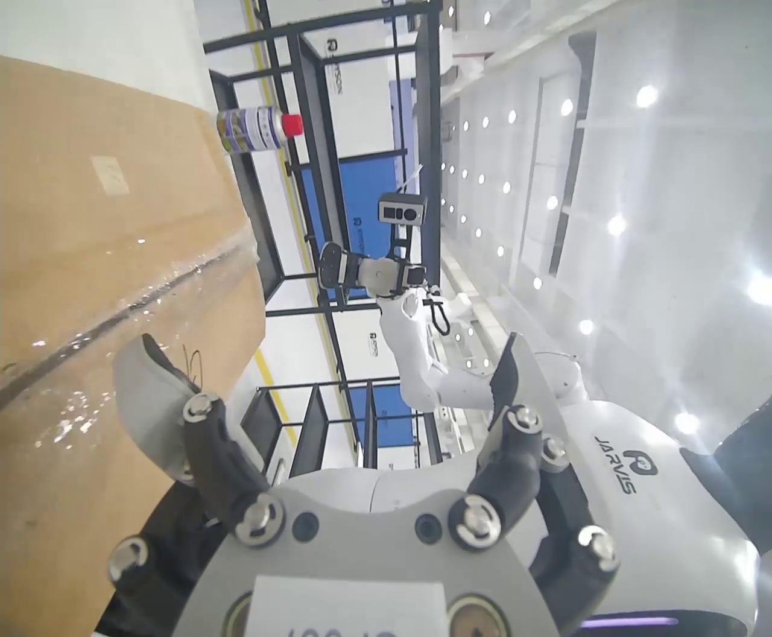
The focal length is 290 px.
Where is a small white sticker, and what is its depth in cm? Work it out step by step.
Location: (108, 171)
Endpoints: (101, 156), (119, 194)
Span in the image = sqrt((119 - 101)**2 + (194 - 156)**2) = 42 px
Actual span ~ 2.1 cm
Distance from the camera = focal length * actual span / span in the image = 290 * 2.1 / 42 = 14.5 cm
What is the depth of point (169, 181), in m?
0.197
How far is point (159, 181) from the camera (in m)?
0.187
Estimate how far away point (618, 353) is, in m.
4.152
